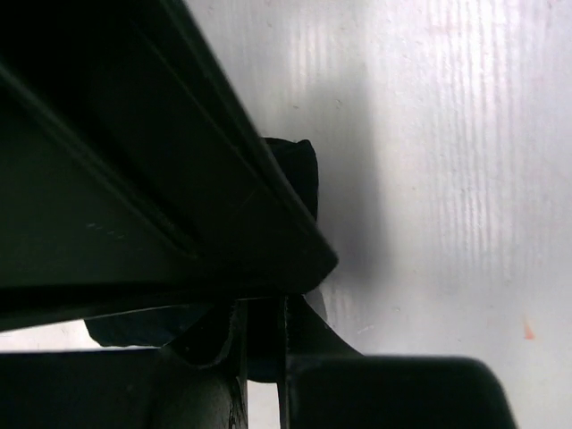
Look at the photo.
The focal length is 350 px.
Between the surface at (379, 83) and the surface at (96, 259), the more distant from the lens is the surface at (379, 83).
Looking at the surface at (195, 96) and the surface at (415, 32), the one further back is the surface at (415, 32).
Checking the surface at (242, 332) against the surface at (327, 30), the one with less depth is the surface at (242, 332).
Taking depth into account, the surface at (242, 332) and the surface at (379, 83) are 10 centimeters apart.
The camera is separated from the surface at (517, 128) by 12 centimeters.
